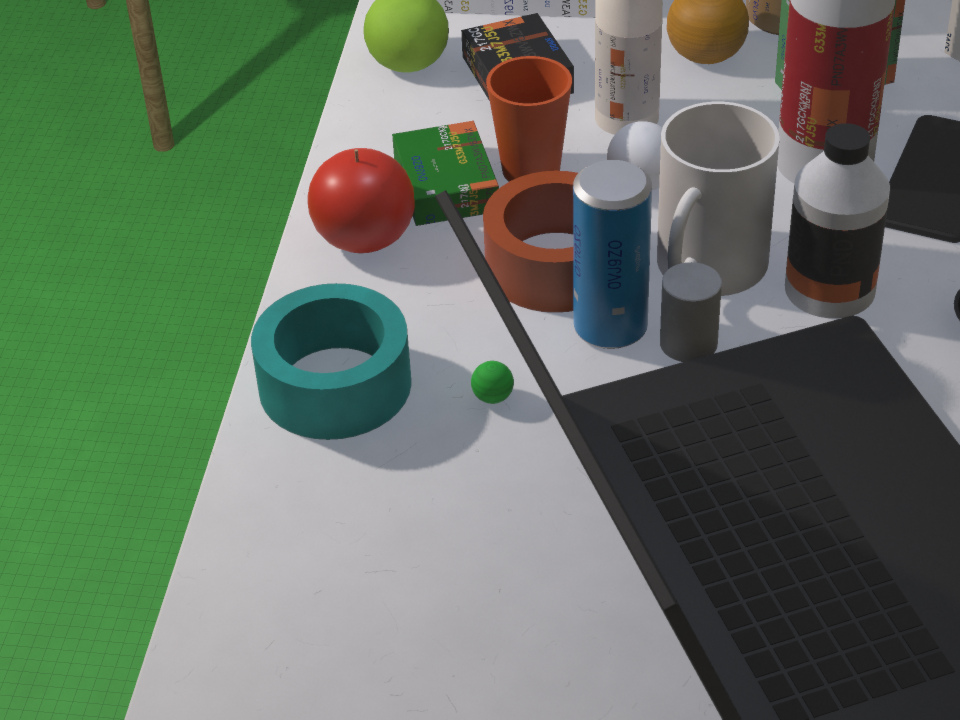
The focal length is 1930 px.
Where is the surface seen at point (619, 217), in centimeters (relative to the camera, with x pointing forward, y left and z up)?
(128.5, -9.3, 9.5)

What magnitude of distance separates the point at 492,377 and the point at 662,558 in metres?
0.19

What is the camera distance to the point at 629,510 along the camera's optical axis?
1243 mm

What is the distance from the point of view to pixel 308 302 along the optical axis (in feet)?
4.42

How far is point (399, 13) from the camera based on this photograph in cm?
158.4

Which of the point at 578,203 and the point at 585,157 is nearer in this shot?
the point at 578,203

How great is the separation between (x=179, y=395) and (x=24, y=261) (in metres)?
0.33

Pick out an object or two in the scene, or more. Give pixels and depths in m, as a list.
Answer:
- mug (716, 200): 1.348 m
- bottle (837, 227): 1.330 m

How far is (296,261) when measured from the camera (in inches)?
57.28

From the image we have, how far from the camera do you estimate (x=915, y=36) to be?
1.64m

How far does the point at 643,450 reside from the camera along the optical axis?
128.0cm

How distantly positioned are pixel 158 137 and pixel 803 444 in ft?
4.84

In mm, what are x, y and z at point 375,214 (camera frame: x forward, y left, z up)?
(1411, 76, 106)

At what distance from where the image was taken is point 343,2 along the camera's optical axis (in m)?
2.83

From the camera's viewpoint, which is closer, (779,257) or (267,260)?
(779,257)

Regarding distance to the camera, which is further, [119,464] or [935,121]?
[119,464]

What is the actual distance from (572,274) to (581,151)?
0.19 m

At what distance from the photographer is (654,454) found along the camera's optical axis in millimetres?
1279
